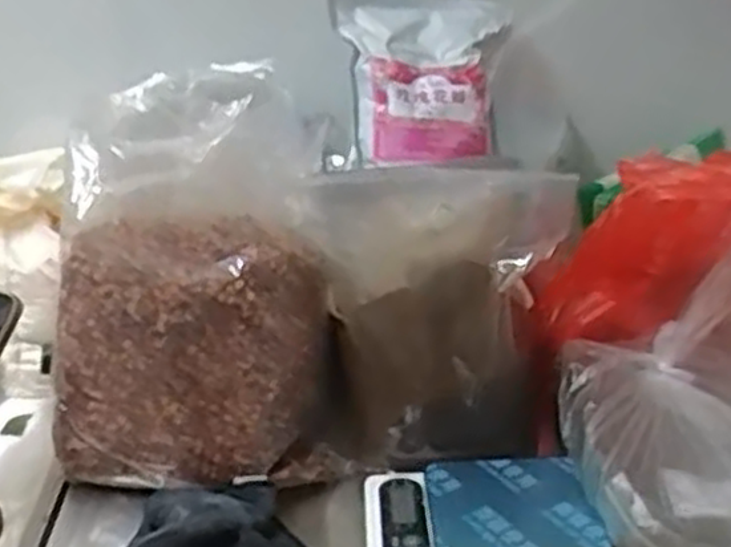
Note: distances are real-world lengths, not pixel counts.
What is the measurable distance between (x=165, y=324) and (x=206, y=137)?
0.145m

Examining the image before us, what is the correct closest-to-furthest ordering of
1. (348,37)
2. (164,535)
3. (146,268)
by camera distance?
(164,535) → (146,268) → (348,37)

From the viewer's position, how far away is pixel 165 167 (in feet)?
2.354

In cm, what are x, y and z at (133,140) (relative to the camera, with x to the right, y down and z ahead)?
(-17.5, -10.1, 72.5)

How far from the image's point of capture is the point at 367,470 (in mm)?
793

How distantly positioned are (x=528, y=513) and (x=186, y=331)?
0.290 meters

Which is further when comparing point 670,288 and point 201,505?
point 670,288

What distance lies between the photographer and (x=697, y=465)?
681mm

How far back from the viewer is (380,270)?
807mm

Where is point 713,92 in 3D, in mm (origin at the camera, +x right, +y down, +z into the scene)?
(452, -236, 1221)

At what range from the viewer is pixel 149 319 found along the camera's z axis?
72.9cm

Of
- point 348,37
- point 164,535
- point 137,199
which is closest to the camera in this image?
point 164,535

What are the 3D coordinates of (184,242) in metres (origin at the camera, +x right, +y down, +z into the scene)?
(-0.142, -0.024, 0.748)

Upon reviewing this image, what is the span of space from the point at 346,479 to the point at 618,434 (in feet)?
0.758

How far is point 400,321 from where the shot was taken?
761mm

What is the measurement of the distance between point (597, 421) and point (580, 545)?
9.1 cm

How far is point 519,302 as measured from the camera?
819 mm

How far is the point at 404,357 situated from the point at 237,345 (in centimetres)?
13.0

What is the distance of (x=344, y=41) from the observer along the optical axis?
89.6 centimetres

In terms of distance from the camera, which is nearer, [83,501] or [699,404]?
[699,404]

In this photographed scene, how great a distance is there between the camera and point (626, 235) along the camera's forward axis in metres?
0.754

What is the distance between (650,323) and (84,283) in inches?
19.81
